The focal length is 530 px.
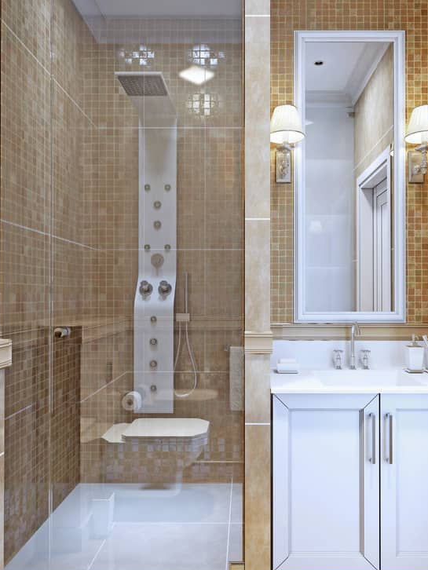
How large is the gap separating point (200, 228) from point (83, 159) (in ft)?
1.65

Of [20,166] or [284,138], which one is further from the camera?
[284,138]

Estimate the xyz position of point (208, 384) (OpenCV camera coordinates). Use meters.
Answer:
(-0.02, 0.37, 1.99)

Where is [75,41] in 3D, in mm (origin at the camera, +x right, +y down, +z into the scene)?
(-510, -904, 1982)

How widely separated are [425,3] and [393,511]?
7.72ft

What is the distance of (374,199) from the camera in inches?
101

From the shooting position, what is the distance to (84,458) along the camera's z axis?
200 cm

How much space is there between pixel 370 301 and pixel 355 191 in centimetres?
54

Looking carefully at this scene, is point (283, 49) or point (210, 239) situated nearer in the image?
point (210, 239)

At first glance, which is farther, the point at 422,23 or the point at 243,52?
the point at 422,23

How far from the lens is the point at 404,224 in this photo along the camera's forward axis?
8.36 ft

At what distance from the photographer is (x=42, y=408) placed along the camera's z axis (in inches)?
79.0

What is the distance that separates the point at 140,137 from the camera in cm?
198

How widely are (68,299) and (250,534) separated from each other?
3.64 feet

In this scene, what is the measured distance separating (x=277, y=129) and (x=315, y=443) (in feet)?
4.77

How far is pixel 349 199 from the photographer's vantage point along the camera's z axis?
2559 millimetres

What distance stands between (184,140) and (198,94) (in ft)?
0.59

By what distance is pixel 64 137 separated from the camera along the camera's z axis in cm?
200

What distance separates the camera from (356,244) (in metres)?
2.56

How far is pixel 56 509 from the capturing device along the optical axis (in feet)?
6.62

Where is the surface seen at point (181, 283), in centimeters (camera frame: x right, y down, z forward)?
(-12, -1, 200)
